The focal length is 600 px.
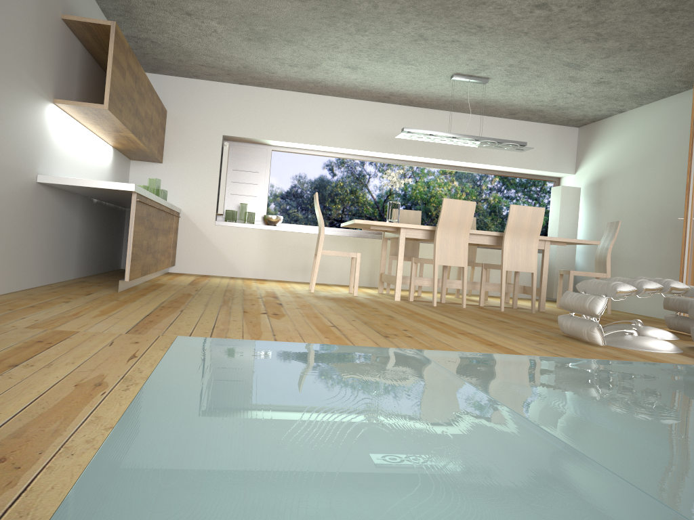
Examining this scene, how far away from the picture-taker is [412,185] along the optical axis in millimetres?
8483

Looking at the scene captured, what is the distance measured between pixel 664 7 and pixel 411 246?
3704 mm

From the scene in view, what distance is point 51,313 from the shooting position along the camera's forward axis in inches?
122

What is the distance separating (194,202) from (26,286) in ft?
11.5

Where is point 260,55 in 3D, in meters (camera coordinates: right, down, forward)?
(-0.92, -1.99, 6.39)

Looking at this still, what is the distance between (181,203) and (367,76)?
2.79m

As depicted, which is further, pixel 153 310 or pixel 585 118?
pixel 585 118

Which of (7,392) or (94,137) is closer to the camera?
(7,392)

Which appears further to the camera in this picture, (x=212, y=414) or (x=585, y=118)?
(x=585, y=118)

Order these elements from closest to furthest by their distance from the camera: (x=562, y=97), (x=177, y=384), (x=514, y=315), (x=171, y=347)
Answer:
(x=177, y=384) → (x=171, y=347) → (x=514, y=315) → (x=562, y=97)

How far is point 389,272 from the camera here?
6.91 meters

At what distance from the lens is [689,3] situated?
436 cm

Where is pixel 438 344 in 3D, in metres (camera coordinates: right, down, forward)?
(0.47, 0.53, 3.11)

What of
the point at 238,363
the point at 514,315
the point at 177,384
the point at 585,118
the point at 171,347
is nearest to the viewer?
the point at 177,384

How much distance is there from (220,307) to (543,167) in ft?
19.0

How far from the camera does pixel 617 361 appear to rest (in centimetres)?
306

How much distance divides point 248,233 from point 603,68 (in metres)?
4.47

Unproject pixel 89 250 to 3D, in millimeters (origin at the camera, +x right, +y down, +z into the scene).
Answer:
(-2479, 85, 5775)

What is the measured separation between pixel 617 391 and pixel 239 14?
14.6ft

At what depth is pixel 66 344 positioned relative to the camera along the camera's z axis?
2303mm

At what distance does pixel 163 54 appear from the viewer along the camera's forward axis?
665 centimetres

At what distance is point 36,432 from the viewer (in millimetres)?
1296

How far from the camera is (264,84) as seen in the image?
297 inches
